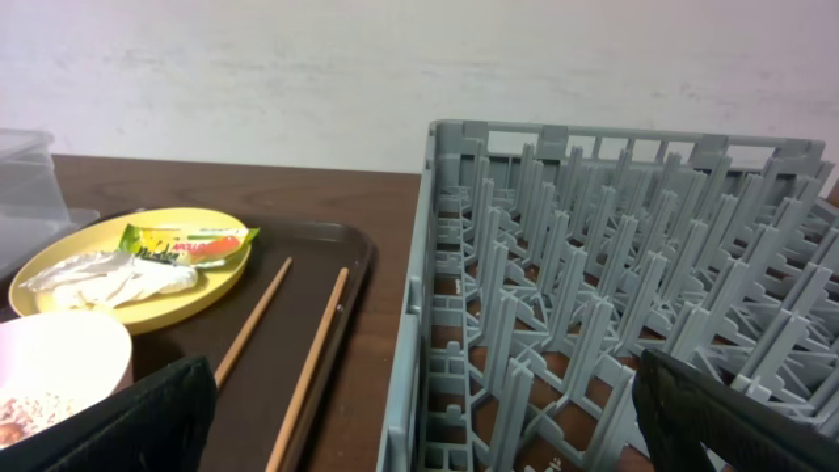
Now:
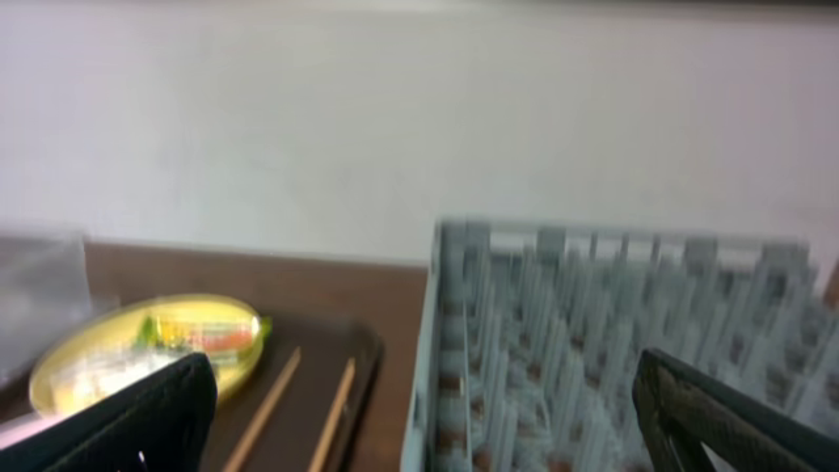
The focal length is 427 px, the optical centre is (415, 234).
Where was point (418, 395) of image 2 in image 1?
[412, 288]
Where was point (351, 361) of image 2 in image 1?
[344, 270]
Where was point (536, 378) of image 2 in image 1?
[534, 277]
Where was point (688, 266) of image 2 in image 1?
[696, 165]
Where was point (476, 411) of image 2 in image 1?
[472, 307]
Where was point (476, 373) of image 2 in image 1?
[472, 272]
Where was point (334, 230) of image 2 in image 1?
[322, 136]
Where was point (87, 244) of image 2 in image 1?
[55, 155]
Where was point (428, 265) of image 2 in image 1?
[421, 171]
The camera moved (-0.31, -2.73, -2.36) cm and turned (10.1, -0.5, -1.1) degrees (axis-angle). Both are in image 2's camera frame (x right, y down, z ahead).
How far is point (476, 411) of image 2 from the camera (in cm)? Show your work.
In image 1: (472, 307)
Lens distortion: small
Corrected for the turn = (472, 307) rotated by (-10.1, 0.5, 1.1) degrees = (476, 389)
Shift in y = 389 − 411 = -22 px
Pixels from centre = 389 − 234 = 155 px
Depth = (focal length × move down − pixels from centre × move ahead) ÷ shift = (427 × (-2.73) − 155 × (-2.36)) ÷ (-22) = (-1165.71 − (-365.8)) ÷ (-22) = -799.91 ÷ (-22) = 36.4 cm
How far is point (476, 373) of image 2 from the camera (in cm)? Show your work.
In image 1: (472, 272)
Lens distortion: small
Corrected for the turn = (472, 272) rotated by (-10.1, 0.5, 1.1) degrees = (476, 351)
Shift in y = 351 − 373 = -22 px
Pixels from centre = 351 − 234 = 117 px
Depth = (focal length × move down − pixels from centre × move ahead) ÷ shift = (427 × (-2.73) − 117 × (-2.36)) ÷ (-22) = (-1165.71 − (-276.12)) ÷ (-22) = -889.59 ÷ (-22) = 40.4 cm
